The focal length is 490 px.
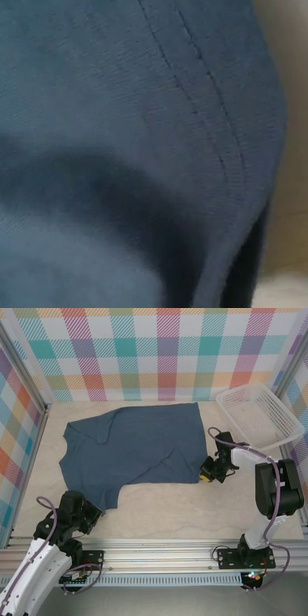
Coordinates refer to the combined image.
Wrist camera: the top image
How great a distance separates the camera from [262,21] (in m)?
0.076

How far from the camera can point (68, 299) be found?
5.49 inches

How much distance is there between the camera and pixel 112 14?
0.095 metres

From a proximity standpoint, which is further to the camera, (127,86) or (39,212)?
(39,212)

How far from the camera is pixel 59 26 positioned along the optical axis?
0.100 meters

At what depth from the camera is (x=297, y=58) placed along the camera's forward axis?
0.248 ft

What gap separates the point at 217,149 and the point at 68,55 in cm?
3.6

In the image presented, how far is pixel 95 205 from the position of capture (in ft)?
0.368

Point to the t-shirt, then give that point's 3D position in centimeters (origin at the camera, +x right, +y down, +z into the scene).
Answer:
(21, 101), at (-2.9, -1.1, 11.2)

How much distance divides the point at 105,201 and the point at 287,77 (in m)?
0.051

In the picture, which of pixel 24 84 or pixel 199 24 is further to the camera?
pixel 24 84

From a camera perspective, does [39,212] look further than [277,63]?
Yes

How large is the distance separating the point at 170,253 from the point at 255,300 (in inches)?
0.85

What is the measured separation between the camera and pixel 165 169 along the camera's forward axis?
0.331 ft

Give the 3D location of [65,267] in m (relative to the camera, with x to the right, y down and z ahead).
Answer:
(-0.024, 0.031, 0.131)

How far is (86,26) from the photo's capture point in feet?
0.320

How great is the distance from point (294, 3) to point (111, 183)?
0.055 m

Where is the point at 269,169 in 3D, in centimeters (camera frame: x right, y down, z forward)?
(2.1, 0.3, 8.8)
